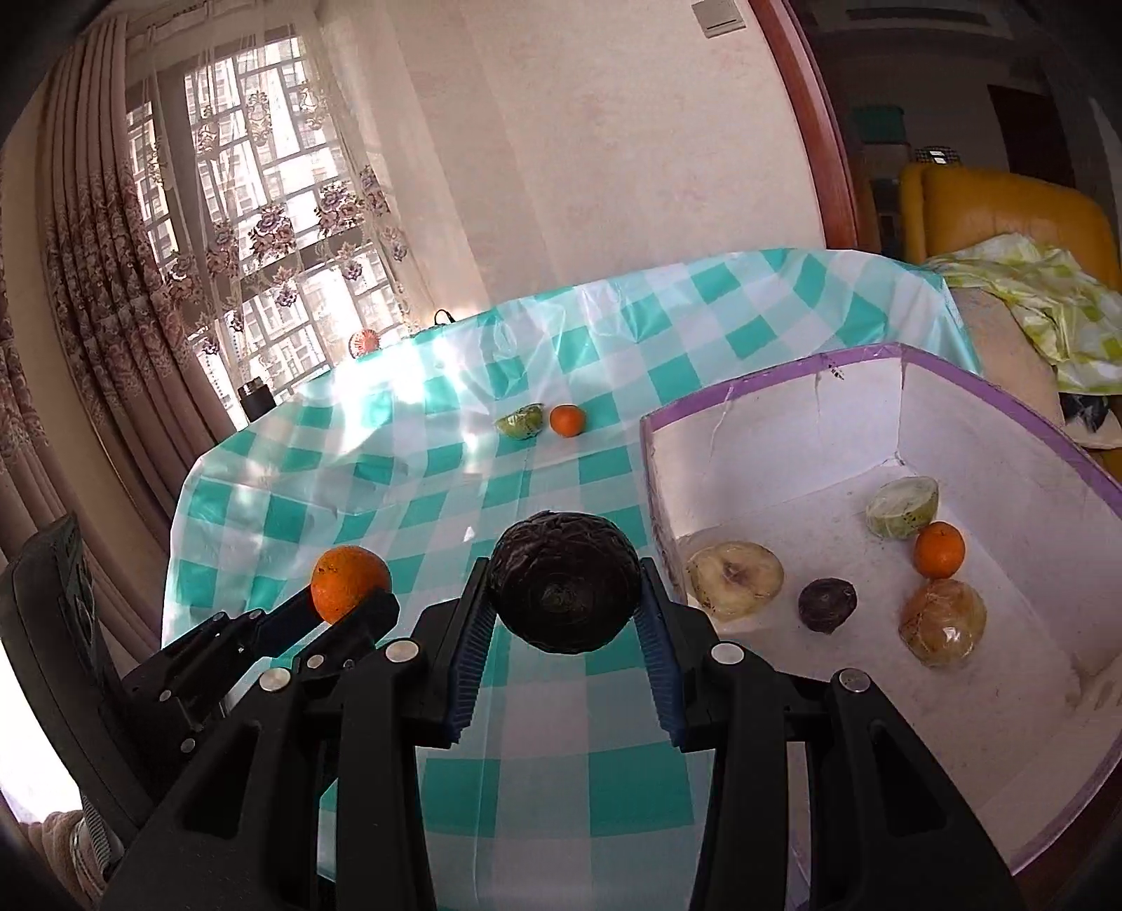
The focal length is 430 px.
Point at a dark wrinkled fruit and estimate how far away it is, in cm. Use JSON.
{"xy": [562, 574], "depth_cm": 10.2}
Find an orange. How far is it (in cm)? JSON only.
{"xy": [348, 570], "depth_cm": 15.6}
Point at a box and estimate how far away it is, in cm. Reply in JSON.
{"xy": [777, 457], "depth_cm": 31.2}
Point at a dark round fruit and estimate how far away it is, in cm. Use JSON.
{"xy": [827, 602], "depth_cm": 21.7}
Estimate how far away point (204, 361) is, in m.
0.854
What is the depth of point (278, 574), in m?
0.466
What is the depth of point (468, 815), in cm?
19.0
